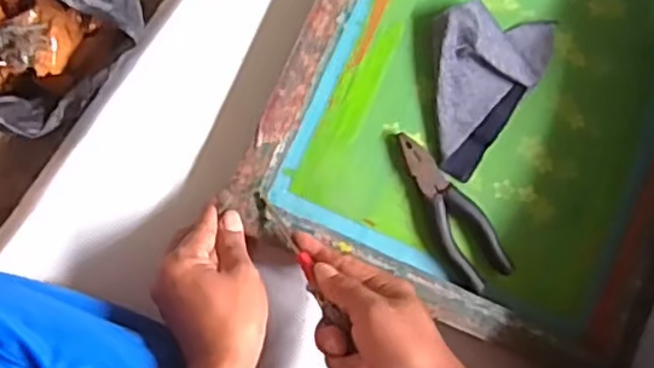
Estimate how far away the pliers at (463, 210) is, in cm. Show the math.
Edge pixels: (401, 133), (482, 294)
Actual size across the view ≈ 15.5 cm
Apparent size = √((482 - 401)² + (294 - 133)²) = 180 px
Focal length ≈ 720 px
Distance = focal length · actual size / apparent size = 720 · 15.5 / 180 = 62.0 cm
